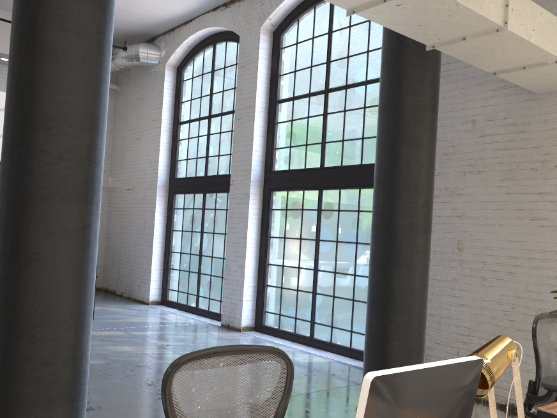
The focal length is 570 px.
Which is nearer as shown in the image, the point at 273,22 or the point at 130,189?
the point at 273,22

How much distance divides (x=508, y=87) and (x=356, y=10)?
8.73 feet

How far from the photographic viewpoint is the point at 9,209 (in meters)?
2.86

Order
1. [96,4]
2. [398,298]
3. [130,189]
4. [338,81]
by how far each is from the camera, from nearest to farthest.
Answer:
1. [96,4]
2. [398,298]
3. [338,81]
4. [130,189]

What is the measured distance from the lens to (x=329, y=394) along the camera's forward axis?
18.0 feet

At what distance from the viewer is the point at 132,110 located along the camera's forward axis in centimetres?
1221

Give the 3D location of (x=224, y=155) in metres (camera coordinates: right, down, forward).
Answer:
(-0.95, -0.94, 9.95)

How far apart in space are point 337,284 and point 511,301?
2625 mm

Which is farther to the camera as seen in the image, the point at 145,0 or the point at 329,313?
the point at 145,0

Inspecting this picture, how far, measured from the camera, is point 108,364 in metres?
6.09

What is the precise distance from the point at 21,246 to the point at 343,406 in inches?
133

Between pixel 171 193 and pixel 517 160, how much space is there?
7.16 m

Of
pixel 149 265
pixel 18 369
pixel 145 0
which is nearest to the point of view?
pixel 18 369

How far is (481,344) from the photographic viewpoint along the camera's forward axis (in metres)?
5.67

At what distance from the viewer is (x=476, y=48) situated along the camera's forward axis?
4290mm

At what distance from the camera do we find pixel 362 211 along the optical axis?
7.40 meters

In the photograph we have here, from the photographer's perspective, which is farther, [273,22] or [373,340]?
[273,22]

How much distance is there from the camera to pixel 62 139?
2890mm

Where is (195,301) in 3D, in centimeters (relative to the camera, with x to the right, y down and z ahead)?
(-153, 170, 1032)

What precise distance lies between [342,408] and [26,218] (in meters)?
3.37

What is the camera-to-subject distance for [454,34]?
13.2 feet

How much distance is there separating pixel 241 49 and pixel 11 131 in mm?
6771

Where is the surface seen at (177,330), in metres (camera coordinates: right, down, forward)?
(-1.51, 1.82, 8.42)
